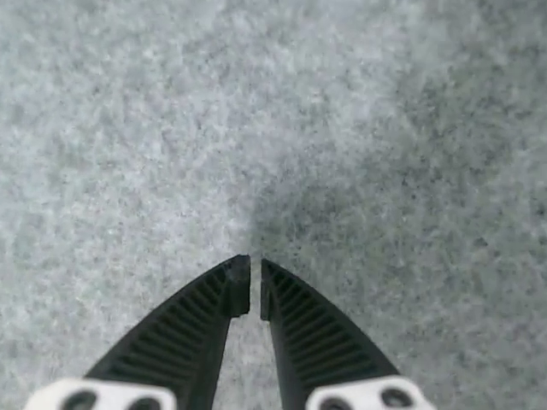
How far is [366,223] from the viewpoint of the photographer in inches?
5.01

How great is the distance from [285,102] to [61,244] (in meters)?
0.095

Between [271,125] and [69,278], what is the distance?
9.2 cm

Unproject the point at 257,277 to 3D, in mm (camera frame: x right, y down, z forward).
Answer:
(-8, 25, 134)

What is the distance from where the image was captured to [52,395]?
70 millimetres

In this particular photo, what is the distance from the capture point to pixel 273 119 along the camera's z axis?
129mm

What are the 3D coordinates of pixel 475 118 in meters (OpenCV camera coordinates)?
(0.061, -0.027, 0.122)

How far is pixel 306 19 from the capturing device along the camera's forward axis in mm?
126

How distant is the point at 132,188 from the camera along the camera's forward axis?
0.447ft

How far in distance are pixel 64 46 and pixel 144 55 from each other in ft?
0.099

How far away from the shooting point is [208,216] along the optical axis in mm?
134

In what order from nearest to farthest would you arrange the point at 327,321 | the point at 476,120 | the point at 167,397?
1. the point at 167,397
2. the point at 327,321
3. the point at 476,120

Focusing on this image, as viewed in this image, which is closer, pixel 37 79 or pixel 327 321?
pixel 327 321

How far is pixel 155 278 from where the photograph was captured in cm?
13.7

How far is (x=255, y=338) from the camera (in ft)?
0.438

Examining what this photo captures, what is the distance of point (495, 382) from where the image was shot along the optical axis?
0.124 metres

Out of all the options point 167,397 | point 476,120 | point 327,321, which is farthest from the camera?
point 476,120

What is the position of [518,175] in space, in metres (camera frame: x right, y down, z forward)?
(0.074, -0.009, 0.121)

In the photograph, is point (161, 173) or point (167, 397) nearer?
point (167, 397)

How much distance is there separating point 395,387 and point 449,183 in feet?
0.232

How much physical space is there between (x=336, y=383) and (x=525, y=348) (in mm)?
79

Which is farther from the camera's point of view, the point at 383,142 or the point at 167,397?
the point at 383,142

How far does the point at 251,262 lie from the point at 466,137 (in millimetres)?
81
